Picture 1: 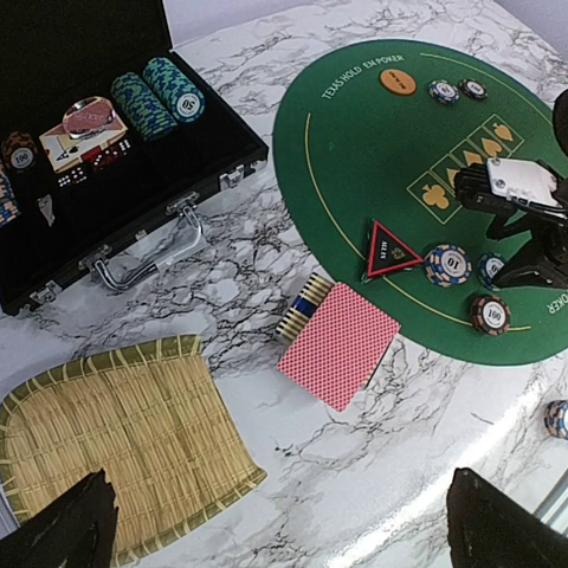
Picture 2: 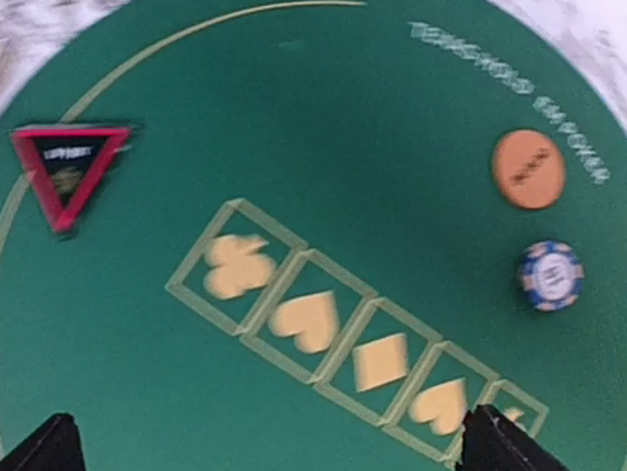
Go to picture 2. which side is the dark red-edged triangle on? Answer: left
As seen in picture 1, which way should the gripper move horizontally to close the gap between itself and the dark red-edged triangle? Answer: right
